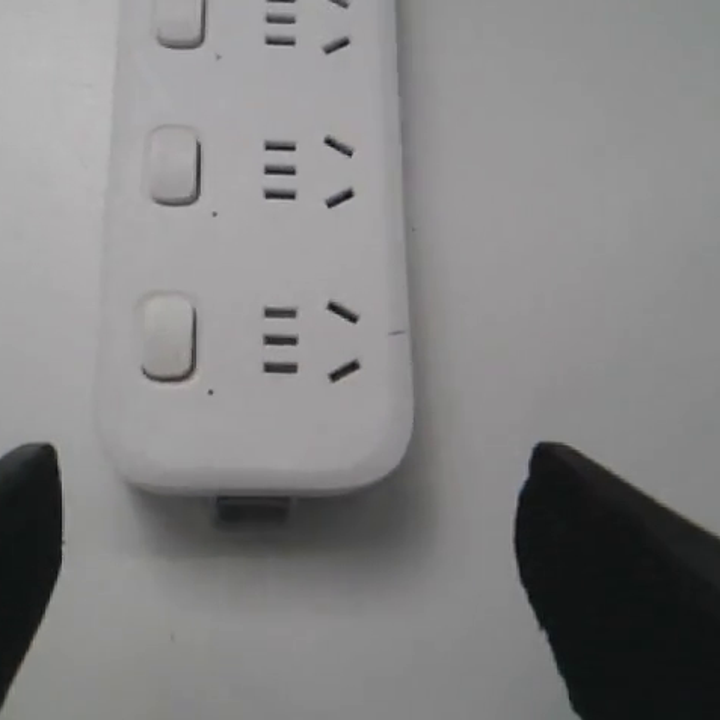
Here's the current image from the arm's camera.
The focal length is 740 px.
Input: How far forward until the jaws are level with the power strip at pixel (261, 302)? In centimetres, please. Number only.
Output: 6.2
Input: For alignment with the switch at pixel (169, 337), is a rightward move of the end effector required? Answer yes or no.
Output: no
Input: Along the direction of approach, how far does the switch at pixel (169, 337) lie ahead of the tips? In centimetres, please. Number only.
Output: 5.5
